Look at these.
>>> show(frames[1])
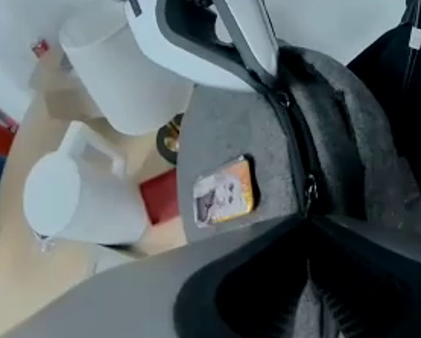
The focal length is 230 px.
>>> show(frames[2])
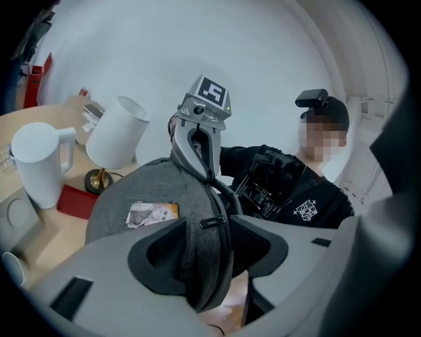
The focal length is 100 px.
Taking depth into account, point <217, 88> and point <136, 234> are twenty-five centimetres apart.
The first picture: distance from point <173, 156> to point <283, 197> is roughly fifty centimetres
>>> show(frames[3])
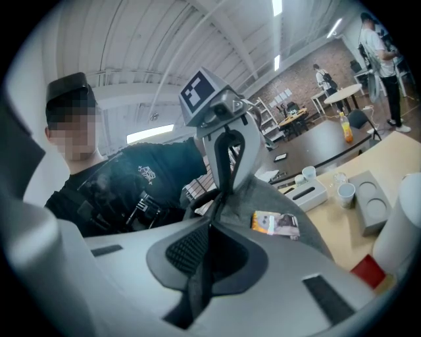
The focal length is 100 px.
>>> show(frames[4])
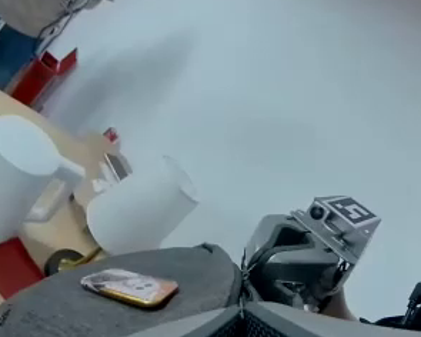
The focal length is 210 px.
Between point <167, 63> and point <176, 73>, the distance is twelve centimetres.
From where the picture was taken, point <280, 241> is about twenty-three centimetres away.
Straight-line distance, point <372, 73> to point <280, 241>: ninety centimetres.
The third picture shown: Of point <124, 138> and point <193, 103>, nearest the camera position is point <193, 103>.
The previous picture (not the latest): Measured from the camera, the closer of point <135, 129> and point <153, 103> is point <153, 103>.
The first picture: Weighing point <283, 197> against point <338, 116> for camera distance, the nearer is point <338, 116>.
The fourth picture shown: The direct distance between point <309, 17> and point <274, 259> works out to one hundred twenty-two centimetres.
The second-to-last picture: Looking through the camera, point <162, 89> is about one hundred fifty-two centimetres away.
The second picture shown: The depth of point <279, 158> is twenty-four centimetres.
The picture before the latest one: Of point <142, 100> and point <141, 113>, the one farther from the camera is point <141, 113>.
